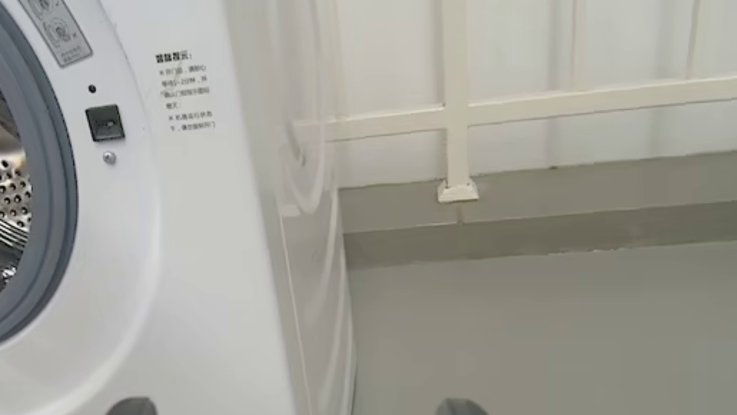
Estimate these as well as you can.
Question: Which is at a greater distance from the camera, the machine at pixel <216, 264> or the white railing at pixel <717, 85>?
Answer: The farther one is the white railing.

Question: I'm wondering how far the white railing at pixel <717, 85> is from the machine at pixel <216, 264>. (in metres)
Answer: I'd say 1.029 m.

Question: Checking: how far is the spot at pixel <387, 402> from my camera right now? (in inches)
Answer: The spot at pixel <387, 402> sits about 34.1 in away.

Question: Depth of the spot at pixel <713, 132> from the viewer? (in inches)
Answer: About 53.5 in.

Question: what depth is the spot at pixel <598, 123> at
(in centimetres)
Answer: Depth: 136.2 cm.

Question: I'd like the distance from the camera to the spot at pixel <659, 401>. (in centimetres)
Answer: Maybe 83.4 cm.

